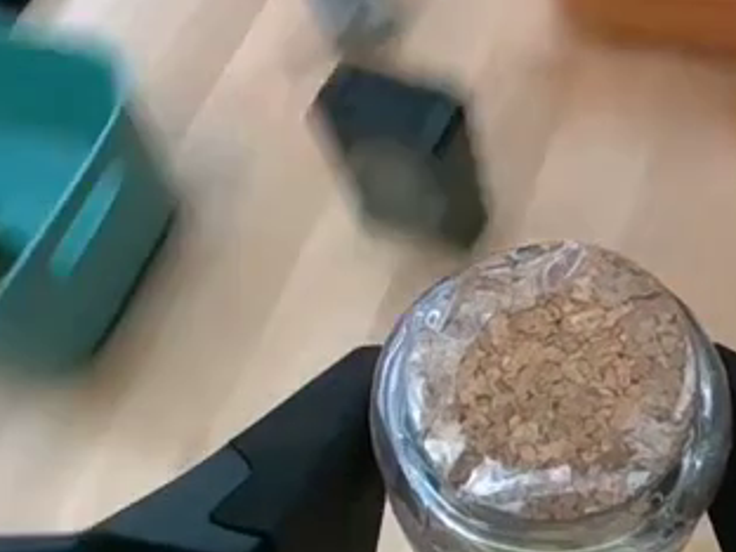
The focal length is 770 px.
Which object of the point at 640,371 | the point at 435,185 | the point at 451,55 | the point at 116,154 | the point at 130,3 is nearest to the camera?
the point at 640,371

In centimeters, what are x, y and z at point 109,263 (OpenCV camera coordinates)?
(-11.0, -0.6, 34.4)

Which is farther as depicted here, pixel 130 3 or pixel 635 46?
pixel 130 3

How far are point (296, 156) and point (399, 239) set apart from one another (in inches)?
3.02

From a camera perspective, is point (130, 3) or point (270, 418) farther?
point (130, 3)

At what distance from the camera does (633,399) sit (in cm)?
7.4

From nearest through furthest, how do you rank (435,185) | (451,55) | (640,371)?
(640,371) < (435,185) < (451,55)

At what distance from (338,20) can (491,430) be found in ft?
1.162

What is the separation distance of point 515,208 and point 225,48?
0.200m

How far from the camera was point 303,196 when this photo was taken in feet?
1.239

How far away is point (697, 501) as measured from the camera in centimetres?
7.4

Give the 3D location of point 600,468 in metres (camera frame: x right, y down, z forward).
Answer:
(0.022, 0.018, 0.071)

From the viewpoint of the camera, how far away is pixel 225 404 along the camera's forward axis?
336 mm

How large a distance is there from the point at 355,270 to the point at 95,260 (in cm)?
10.9

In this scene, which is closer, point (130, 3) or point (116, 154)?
point (116, 154)

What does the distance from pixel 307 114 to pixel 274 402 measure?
0.155m

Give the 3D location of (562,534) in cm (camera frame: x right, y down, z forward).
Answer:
(1.8, 2.4, 7.1)

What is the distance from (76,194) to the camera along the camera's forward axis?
1.011ft

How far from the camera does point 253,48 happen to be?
17.08 inches

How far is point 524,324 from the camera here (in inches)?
3.19

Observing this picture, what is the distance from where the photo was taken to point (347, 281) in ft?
1.146

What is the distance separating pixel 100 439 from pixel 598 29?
0.983ft

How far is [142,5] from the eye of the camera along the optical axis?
1.550 feet
